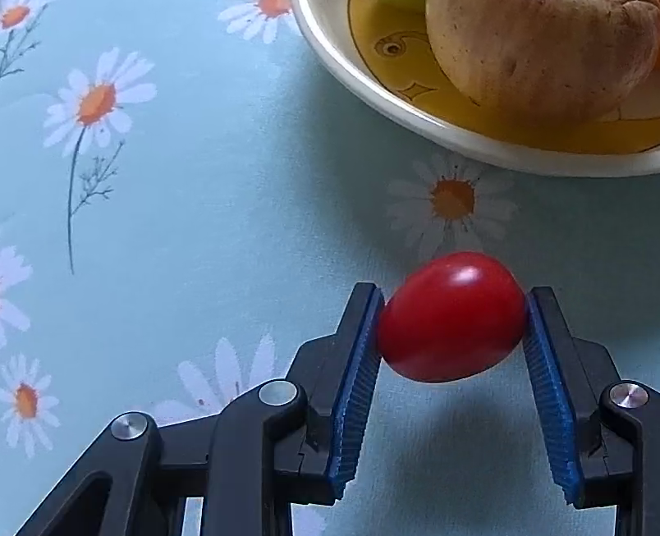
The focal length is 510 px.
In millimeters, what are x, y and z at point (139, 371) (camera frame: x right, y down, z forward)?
(-64, 36, 158)

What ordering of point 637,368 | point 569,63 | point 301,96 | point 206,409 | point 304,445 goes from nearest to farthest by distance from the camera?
1. point 304,445
2. point 569,63
3. point 637,368
4. point 206,409
5. point 301,96

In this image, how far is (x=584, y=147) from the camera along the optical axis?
0.148m

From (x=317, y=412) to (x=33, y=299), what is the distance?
14.7 cm

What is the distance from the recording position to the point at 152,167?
0.185 m

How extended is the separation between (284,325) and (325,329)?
0.042 feet

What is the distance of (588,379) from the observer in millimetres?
81

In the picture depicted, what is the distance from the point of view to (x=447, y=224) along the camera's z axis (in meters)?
0.157

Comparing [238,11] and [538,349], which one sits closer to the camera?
[538,349]

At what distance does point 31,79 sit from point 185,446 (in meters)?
0.228

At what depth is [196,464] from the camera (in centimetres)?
8.0

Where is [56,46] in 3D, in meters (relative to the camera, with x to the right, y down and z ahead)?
(-0.156, -0.106, 0.227)

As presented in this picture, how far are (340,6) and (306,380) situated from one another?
149mm

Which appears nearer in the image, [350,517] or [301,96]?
[350,517]

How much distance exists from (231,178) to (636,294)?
142 mm

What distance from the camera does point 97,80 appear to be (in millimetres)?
210

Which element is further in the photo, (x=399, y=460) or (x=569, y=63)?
(x=399, y=460)

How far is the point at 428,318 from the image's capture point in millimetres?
107

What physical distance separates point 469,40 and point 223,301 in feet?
0.355

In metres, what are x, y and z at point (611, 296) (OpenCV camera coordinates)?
(0.085, 0.012, 0.138)

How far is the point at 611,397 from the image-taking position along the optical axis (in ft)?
0.243

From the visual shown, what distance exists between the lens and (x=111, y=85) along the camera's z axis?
0.206 m

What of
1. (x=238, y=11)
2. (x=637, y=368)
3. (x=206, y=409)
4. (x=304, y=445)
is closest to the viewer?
(x=304, y=445)
